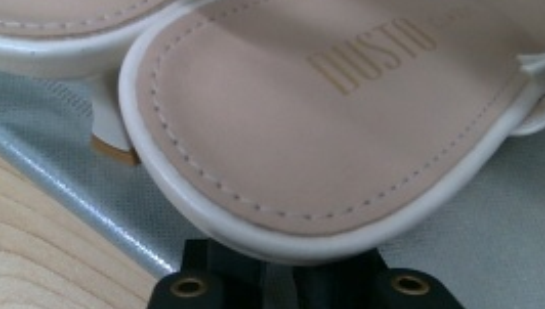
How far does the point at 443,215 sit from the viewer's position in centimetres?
13.5

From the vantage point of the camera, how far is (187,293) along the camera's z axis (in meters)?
0.071

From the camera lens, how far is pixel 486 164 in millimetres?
143

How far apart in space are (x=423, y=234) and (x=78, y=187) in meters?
0.103

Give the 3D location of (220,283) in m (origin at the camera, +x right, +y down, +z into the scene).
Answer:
(-0.009, 0.021, 0.071)

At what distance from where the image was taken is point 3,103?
0.460ft

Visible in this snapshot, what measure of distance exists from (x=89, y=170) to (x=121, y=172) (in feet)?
0.034

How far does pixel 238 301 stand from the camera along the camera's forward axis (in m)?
0.076

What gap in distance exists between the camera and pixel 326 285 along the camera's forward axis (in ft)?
0.250

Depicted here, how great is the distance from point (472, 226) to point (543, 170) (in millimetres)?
31

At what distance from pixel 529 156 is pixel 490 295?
0.155ft

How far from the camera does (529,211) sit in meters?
0.137

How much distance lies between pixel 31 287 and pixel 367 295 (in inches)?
3.75

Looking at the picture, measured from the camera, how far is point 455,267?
12.8cm

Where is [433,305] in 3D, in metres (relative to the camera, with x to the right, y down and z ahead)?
(0.024, 0.023, 0.067)

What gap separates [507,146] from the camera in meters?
0.146

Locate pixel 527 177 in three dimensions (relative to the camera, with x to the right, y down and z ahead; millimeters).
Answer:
(77, 7, 142)

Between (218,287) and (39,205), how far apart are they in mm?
86
